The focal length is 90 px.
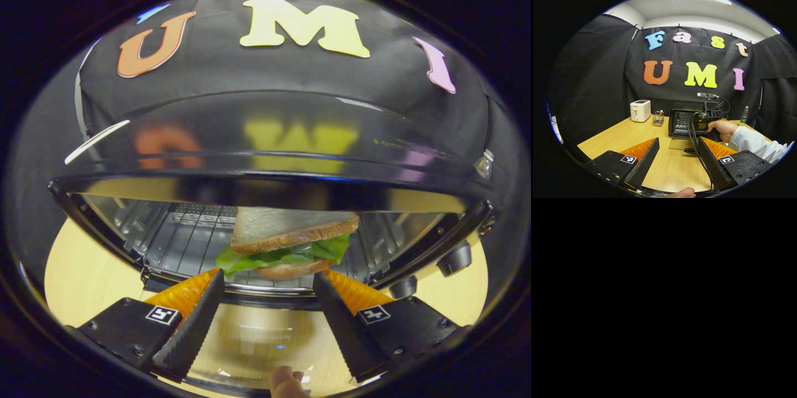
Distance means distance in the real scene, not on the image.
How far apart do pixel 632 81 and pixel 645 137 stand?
0.734 metres

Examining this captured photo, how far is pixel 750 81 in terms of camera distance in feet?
2.244

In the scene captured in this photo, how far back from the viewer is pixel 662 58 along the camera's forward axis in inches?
36.65

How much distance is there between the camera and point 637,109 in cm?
66.2

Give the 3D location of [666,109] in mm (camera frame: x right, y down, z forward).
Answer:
(15, 124, 929)

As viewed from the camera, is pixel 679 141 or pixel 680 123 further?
pixel 680 123

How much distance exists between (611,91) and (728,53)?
145.4 centimetres

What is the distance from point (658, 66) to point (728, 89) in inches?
33.30

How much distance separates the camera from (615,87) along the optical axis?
851 millimetres

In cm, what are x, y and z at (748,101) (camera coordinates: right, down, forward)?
(102.4, 2.0, 72.4)

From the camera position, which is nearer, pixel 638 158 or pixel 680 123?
pixel 638 158

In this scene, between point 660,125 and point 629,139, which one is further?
point 660,125

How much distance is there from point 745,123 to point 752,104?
52.6 cm

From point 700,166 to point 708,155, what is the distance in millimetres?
288

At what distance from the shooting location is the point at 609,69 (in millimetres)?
733

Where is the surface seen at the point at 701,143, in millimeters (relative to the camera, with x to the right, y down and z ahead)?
(55, 82, 116)

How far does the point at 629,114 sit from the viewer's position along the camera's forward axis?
40.69 inches

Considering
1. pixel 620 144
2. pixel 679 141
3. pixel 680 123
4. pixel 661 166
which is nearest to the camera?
pixel 661 166

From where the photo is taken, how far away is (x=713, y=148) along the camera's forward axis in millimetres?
86

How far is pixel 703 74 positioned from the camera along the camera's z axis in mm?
832

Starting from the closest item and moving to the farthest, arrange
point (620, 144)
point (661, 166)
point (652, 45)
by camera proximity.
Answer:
1. point (661, 166)
2. point (620, 144)
3. point (652, 45)

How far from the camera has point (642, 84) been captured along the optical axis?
3.127 feet

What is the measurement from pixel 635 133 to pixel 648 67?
775 mm
